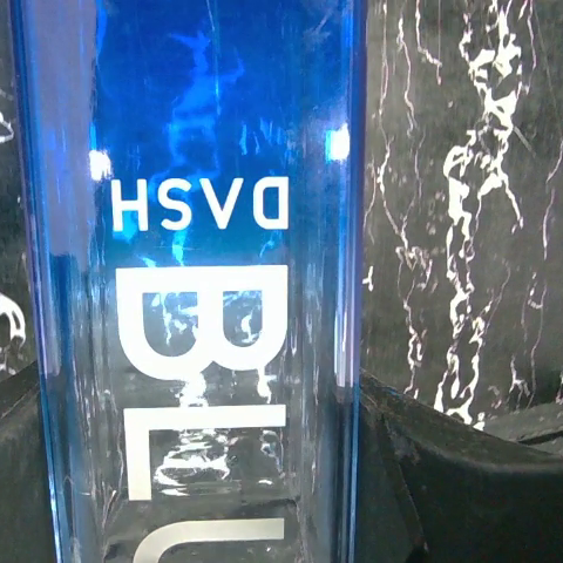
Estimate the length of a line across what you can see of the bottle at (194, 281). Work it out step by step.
Real size ≈ 5.7 cm
Edges: (32, 281), (358, 281)
Apparent size = 358 - 32 = 326 px
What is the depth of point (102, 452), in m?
0.09
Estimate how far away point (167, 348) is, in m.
0.09
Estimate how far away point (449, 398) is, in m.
0.39
